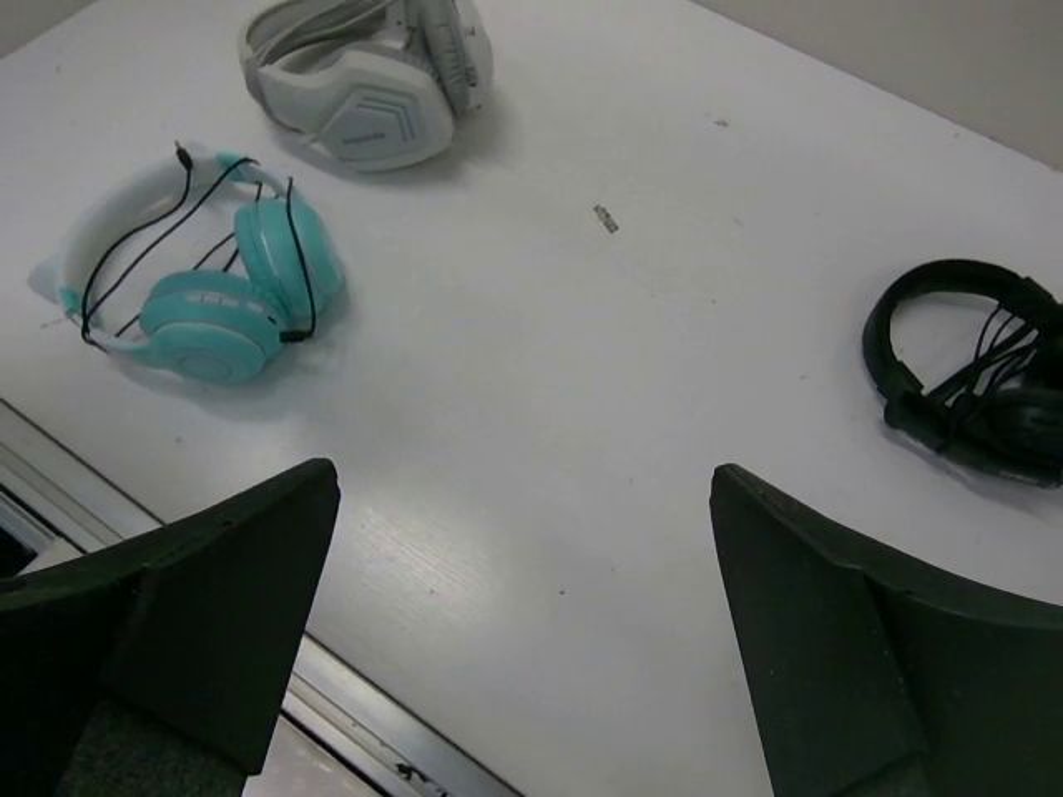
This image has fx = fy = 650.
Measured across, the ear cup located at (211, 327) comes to 0.085 m.
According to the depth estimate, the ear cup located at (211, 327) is 0.407 m from the camera.
